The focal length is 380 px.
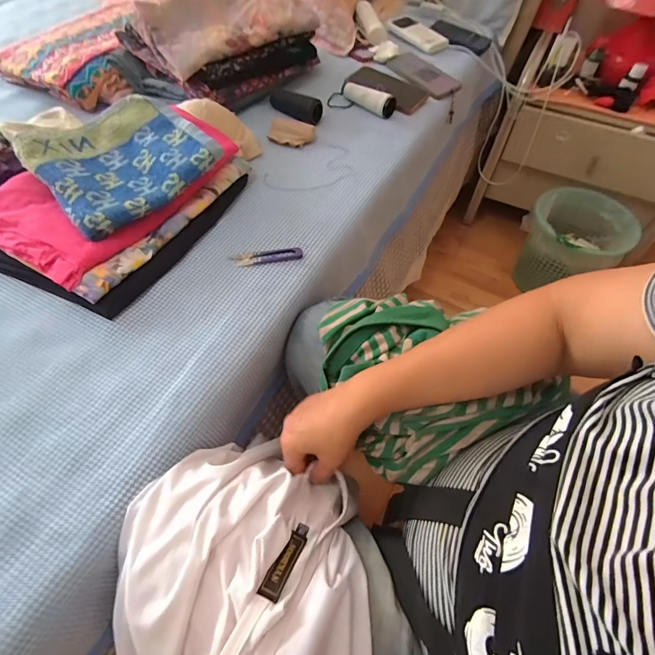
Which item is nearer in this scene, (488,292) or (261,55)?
(261,55)

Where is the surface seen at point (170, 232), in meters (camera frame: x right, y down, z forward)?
(-0.213, -0.129, 0.520)

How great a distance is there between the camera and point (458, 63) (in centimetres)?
86.9

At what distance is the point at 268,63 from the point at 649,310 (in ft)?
2.425

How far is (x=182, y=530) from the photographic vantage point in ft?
1.091

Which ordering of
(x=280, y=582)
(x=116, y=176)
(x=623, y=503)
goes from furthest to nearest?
(x=116, y=176) → (x=280, y=582) → (x=623, y=503)

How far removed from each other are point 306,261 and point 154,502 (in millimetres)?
341

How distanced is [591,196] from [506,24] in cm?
49.0

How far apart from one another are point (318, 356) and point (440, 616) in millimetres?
280

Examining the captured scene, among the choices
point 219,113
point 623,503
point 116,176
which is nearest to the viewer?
point 623,503

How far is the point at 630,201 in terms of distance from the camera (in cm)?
100.8

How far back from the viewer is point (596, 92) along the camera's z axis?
3.176 ft

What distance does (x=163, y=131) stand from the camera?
0.543m

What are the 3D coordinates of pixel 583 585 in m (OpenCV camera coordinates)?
(0.124, 0.125, 0.185)

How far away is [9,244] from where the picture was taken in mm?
465

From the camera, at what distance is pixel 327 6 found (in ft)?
2.782

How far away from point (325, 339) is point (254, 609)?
265mm

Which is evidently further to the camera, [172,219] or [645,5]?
[645,5]

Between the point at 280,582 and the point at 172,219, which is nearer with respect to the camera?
the point at 280,582

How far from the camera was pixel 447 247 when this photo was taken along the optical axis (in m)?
1.232

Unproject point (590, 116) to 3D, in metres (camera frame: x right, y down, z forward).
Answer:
(0.655, -0.526, 0.953)

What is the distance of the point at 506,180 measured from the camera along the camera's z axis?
3.690ft

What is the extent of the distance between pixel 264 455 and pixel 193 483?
10.1 cm
